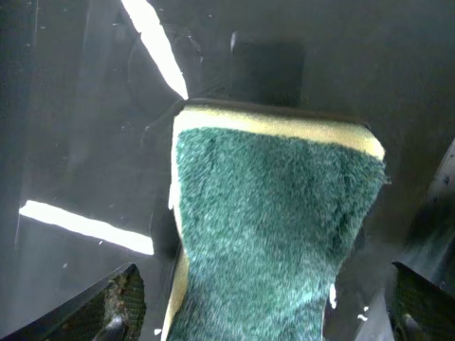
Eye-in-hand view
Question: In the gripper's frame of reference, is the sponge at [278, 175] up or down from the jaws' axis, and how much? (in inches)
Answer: 1.5 up

